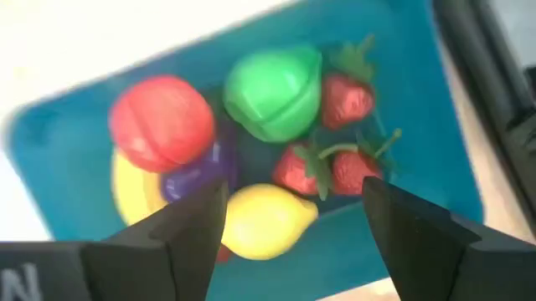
If a robot wrongly reported which side of the yellow lemon at (264,219) the red round fruit at (162,124) is on, what did it report, right or left?
right
If the red round fruit at (162,124) drifted to the left in the image, would it gain clearance from the yellow lemon at (264,219)?
yes
